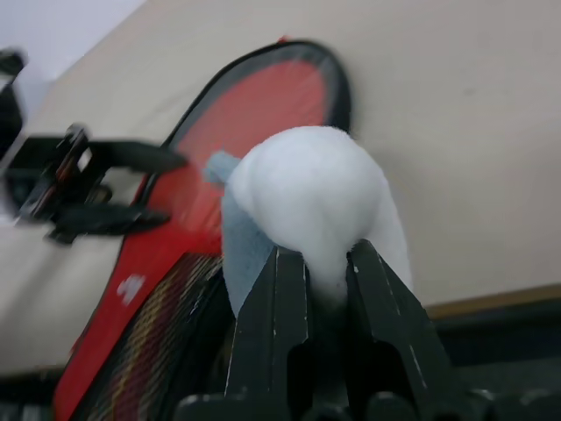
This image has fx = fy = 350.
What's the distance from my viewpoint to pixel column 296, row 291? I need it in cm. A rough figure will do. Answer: 7 centimetres
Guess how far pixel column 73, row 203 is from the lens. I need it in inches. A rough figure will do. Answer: 8 inches
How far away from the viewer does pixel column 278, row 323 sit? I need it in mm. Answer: 62 millimetres
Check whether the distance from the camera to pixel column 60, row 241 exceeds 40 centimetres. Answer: no
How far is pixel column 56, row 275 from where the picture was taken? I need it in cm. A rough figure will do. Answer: 32 centimetres
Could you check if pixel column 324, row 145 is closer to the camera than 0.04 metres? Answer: no
